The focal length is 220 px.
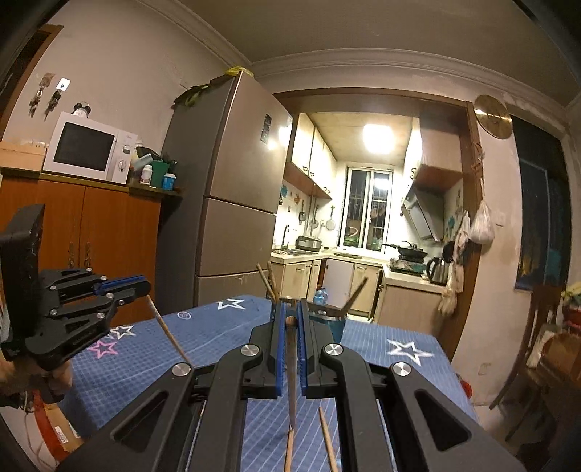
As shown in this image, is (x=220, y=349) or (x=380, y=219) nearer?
(x=220, y=349)

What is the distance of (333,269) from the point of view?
10.097 feet

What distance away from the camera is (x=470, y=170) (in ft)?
3.55

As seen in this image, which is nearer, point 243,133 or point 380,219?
point 243,133

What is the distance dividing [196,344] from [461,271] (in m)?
1.46

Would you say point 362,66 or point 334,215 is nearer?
point 362,66

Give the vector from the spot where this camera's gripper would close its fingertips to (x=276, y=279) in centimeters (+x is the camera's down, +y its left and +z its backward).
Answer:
(22.7, 10.8, -169.8)

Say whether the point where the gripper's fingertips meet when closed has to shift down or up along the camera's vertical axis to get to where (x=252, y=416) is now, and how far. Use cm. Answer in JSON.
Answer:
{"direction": "down", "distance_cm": 21.3}

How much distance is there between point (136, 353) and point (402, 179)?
3745 millimetres

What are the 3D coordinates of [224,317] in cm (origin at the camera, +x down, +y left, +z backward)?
(21.0, 19.3, -63.1)

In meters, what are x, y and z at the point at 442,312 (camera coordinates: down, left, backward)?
(0.415, -0.991, -1.152)

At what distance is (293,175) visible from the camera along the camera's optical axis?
249.0 centimetres

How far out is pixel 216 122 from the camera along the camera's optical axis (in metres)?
0.92

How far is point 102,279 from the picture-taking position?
0.534 ft

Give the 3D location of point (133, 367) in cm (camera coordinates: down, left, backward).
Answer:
(21.7, 28.1, -28.8)

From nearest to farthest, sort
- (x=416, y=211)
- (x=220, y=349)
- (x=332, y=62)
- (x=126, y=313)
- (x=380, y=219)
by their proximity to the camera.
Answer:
(x=220, y=349) → (x=126, y=313) → (x=332, y=62) → (x=416, y=211) → (x=380, y=219)

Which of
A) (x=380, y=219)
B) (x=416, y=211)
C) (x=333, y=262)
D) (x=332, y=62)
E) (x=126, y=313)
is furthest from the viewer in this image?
(x=380, y=219)

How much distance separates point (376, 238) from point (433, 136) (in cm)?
224.4

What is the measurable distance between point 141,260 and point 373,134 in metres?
2.63

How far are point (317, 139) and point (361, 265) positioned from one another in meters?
1.73

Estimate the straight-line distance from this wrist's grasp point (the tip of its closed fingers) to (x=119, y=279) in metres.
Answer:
0.17

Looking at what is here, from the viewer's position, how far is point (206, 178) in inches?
36.13

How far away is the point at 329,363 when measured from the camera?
0.08 m

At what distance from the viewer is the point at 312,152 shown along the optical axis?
7.902 feet

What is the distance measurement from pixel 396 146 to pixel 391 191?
95.7 cm

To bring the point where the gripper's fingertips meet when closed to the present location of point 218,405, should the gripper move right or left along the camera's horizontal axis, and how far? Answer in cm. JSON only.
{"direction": "left", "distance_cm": 2.2}

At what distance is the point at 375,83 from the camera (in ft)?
4.00
